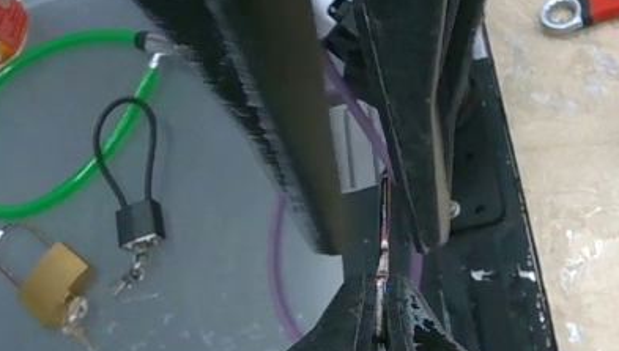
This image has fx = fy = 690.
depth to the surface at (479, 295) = 42.6 cm
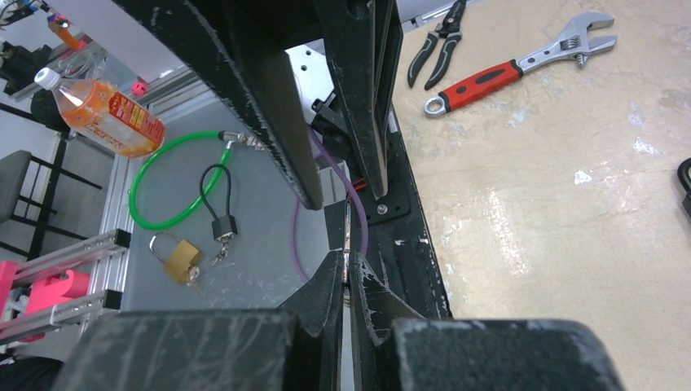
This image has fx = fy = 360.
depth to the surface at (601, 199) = 37.6 cm
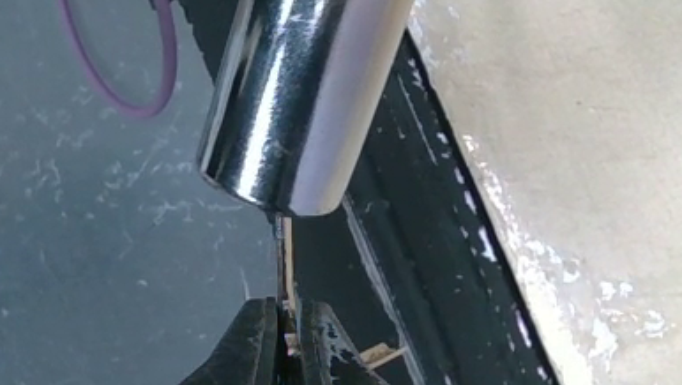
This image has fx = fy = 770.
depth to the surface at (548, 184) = 37.3 cm
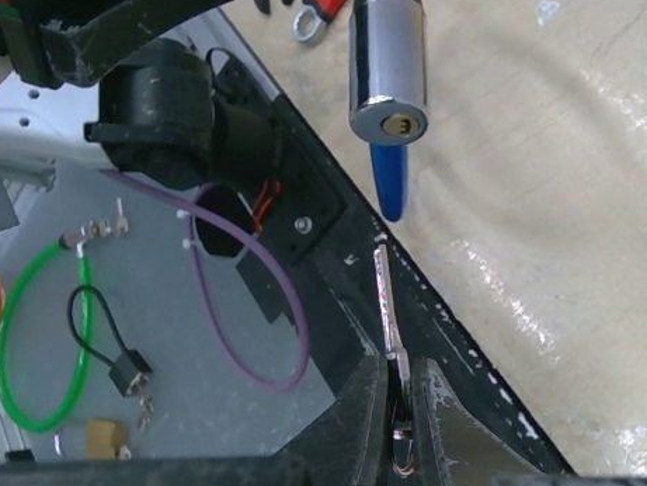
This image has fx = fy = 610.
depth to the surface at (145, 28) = 19.5 cm
